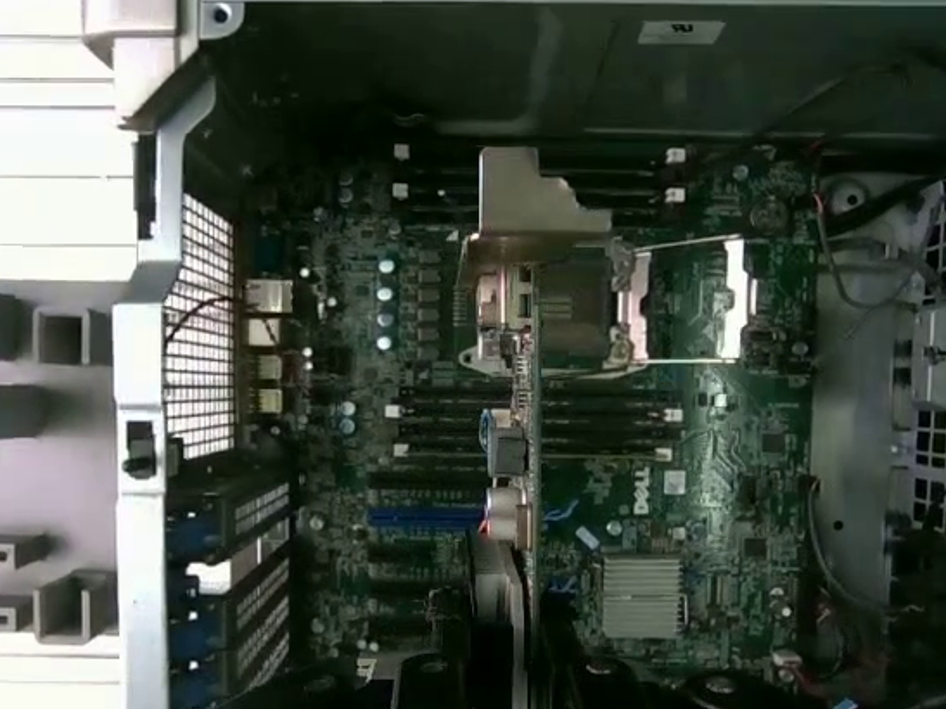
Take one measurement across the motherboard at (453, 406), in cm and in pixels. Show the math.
True size ≈ 30.3 cm
Endpoints: (251, 402), (810, 414)
Size in the image = √((810 − 251)² + (414 − 402)²) = 559 px
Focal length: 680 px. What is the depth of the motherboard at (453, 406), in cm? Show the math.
Depth = focal length × true size / size in the image = 680 × 30.3 / 559 = 36.9 cm
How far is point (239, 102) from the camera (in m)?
0.266
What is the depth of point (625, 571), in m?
0.373
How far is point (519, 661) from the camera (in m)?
0.134
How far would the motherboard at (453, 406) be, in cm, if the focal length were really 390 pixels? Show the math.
Depth = focal length × true size / size in the image = 390 × 30.3 / 559 = 21.1 cm
